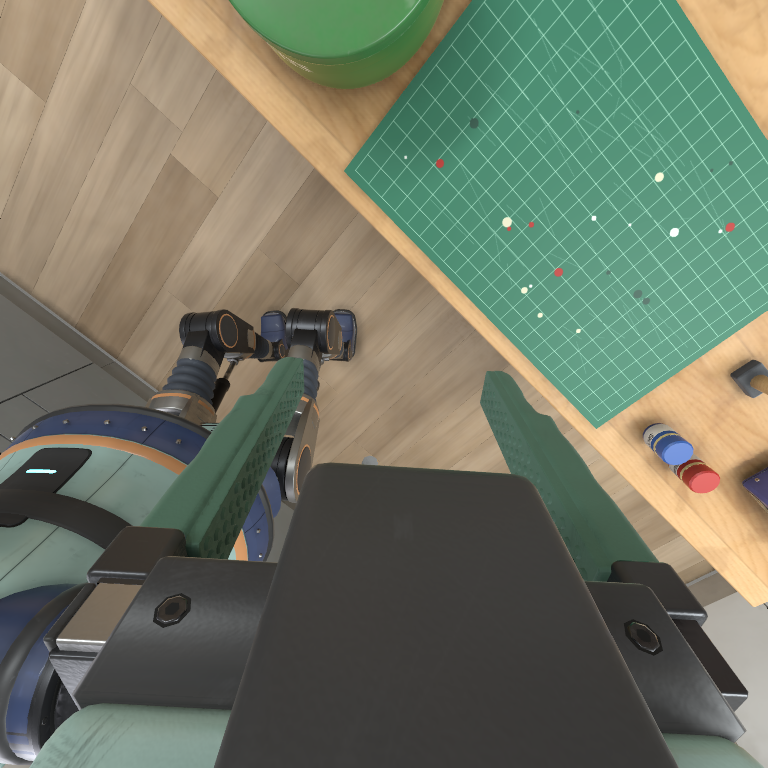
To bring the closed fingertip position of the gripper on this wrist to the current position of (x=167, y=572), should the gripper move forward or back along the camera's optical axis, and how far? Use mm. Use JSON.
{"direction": "back", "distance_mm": 111}

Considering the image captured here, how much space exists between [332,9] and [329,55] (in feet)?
0.091

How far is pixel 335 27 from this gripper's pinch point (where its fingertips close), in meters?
0.305

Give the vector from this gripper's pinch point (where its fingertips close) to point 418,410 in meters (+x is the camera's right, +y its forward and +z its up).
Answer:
(0.135, 1.331, -0.108)

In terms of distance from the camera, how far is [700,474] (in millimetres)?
461

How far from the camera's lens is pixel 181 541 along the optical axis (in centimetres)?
7.3

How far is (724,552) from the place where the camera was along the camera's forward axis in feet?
1.850

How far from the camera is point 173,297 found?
1.403 meters

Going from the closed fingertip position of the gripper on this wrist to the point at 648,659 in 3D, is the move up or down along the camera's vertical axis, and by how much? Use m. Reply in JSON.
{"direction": "down", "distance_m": 0.039}

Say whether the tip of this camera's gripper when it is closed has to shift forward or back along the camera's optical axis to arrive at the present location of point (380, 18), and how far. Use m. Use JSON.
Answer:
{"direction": "forward", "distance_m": 0.117}

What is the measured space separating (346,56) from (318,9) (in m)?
0.035

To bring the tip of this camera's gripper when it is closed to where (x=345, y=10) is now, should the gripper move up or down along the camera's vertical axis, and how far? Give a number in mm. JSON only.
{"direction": "up", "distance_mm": 286}

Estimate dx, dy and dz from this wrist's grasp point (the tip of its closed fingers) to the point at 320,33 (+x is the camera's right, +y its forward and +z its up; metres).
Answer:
(-0.054, 0.123, 0.275)

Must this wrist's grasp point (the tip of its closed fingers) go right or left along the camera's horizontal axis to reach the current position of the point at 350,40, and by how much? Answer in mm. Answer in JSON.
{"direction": "left", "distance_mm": 31}

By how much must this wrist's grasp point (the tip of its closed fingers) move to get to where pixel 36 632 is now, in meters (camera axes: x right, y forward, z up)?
(-0.262, 0.107, -0.186)

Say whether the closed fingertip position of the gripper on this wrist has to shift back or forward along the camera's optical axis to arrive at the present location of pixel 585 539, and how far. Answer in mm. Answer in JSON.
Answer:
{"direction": "back", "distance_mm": 86}

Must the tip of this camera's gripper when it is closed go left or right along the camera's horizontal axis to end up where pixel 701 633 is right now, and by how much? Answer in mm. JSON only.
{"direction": "right", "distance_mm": 51}

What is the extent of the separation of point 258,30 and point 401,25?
0.114 m

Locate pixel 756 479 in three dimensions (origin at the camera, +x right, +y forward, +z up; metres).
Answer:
(0.495, 0.493, -0.127)

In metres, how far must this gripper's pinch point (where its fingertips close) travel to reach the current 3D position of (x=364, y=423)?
1.390
